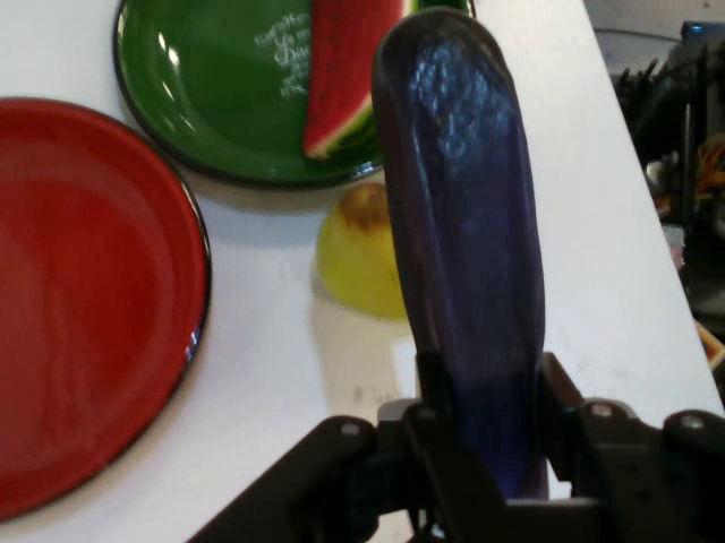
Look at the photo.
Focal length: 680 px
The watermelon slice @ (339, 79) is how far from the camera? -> 41.4 centimetres
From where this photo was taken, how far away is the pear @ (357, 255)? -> 33.2 centimetres
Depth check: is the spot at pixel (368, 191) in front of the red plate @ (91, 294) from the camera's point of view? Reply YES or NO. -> YES
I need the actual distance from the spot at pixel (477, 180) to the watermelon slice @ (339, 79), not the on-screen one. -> 27.5 centimetres
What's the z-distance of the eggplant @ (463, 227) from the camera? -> 15.9 centimetres
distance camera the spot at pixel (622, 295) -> 39.6 centimetres
